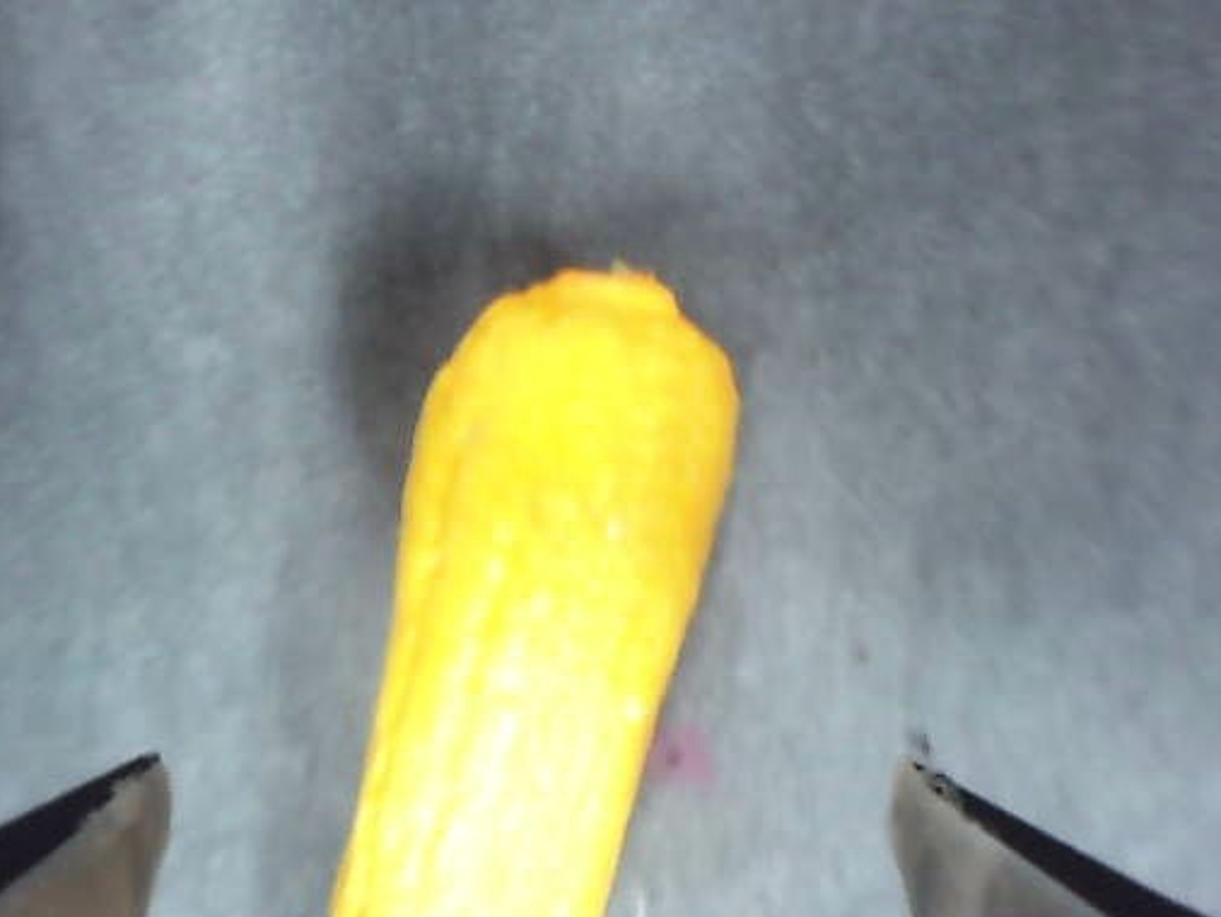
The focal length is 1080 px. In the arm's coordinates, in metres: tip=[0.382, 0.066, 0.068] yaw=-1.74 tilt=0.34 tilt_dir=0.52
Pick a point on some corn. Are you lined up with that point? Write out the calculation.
Corn: at (556, 604)
Spot straight below the gripper: (584, 794)
Error right in the image: about -0.004 m
Error up in the image: about 0.025 m
Image right, in the arm's axes = (cos(yaw), sin(yaw)) = (cos(-1.74), sin(-1.74)) = (-0.168, -0.986)
Image up, in the arm's axes = (-sin(yaw), cos(yaw)) = (0.986, -0.168)
Move = error right * image right + error up * image up = -0.004 * (-0.168, -0.986) + 0.025 * (0.986, -0.168) = (0.025, 0.000) m
New position = tip + move = (0.382, 0.066) + (0.025, 0.000) = (0.407, 0.066) m
Length of the move = sqrt(0.025^2 + 0.000^2) = 0.025 m
Lined up (within 0.02 m)? 0.025 >= 0.02, so no
